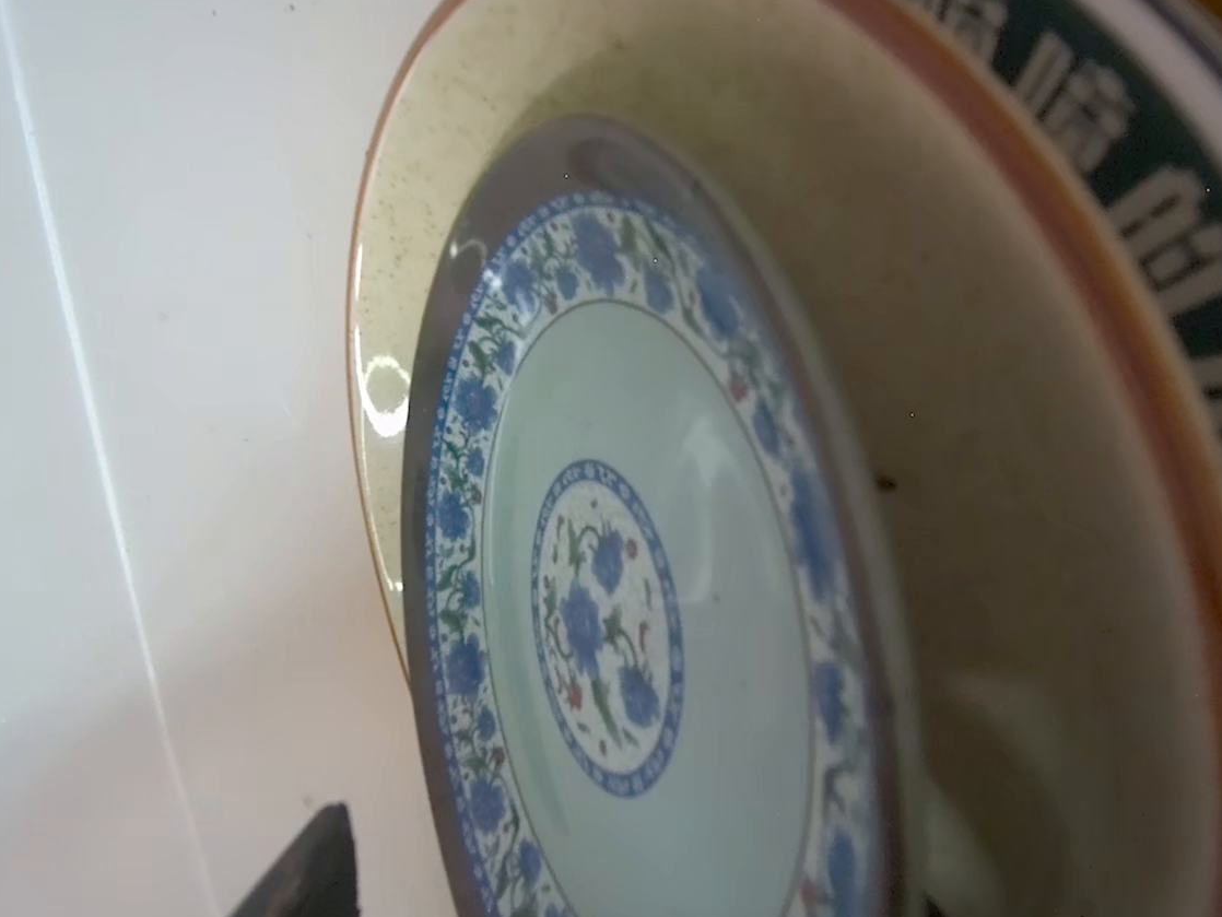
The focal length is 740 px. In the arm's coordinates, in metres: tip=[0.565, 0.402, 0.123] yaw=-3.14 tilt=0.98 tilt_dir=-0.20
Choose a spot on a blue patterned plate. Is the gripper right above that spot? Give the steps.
Blue patterned plate: at (648, 609)
Spot straight below the gripper: (681, 782)
Gap right in the image ≈ -0.011 m
Gap up in the image ≈ 0.020 m
Image right, in the arm's axes = (cos(yaw), sin(yaw)) = (cos(-3.14), sin(-3.14)) = (-1.000, -0.002)
Image up, in the arm's axes = (-sin(yaw), cos(yaw)) = (0.002, -1.000)
Move = gap right × image right + gap up × image up = -0.011 × (-1.000, -0.002) + 0.020 × (0.002, -1.000) = (0.011, -0.020) m
New position = tip + move = (0.565, 0.402) + (0.011, -0.020) = (0.576, 0.382) m
Distance to move = √(0.011² + (-0.020)²) = 0.023 m
Lined up (within 0.02 m)? 0.023 ≥ 0.02, so no
